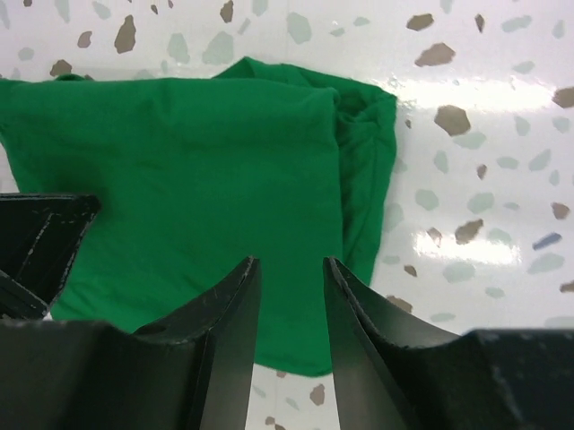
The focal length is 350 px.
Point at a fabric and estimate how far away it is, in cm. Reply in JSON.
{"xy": [260, 160], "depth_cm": 20.8}
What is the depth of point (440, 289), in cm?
23.7
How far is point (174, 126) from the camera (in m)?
0.205
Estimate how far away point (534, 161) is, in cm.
20.5
